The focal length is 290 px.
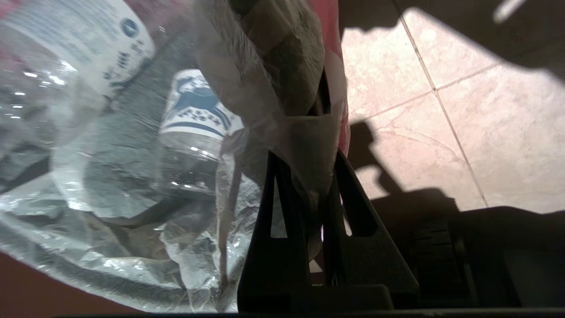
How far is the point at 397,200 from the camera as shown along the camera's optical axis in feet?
1.638

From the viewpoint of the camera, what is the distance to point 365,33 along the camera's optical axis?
33.0 centimetres

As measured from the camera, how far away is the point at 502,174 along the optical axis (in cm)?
41.1

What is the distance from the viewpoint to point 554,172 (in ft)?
1.275

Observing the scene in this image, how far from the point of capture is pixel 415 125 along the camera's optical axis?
393 mm

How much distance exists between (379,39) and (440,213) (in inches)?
13.00

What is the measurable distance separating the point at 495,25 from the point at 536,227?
0.365 meters

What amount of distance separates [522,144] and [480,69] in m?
0.132

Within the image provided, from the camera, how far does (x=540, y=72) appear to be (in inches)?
12.26

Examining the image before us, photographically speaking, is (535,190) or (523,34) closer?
(523,34)

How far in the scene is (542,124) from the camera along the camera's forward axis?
34.9cm

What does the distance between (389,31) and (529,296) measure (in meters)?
0.403

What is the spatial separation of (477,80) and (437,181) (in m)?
0.175

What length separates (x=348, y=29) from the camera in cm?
33.1

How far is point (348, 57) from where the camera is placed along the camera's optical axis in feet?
1.154

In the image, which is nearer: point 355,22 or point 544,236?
point 355,22

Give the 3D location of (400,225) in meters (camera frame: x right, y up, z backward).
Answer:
(0.227, -0.124, -0.545)

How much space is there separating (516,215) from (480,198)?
0.233 ft

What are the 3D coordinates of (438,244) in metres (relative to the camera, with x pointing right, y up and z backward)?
(0.245, -0.130, -0.441)

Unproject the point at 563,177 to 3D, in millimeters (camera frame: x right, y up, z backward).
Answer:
(392, -24, -391)

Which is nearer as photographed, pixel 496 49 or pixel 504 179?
pixel 496 49
